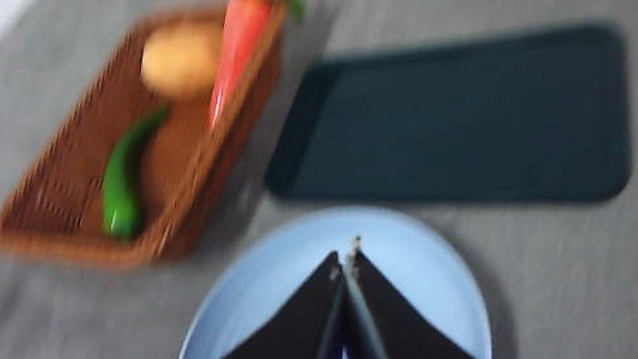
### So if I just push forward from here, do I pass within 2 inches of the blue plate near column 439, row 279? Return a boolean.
false

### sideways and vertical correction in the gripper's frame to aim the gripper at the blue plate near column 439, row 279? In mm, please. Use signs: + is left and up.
(-59, -131)

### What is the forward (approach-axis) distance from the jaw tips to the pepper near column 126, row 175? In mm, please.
348

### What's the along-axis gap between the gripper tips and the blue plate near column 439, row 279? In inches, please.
7.6

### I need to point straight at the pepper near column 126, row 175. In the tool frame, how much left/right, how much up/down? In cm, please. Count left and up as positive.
(18.8, -12.7)

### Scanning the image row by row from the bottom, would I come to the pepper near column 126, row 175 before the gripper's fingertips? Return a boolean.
false

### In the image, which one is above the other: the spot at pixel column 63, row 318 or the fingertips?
the fingertips

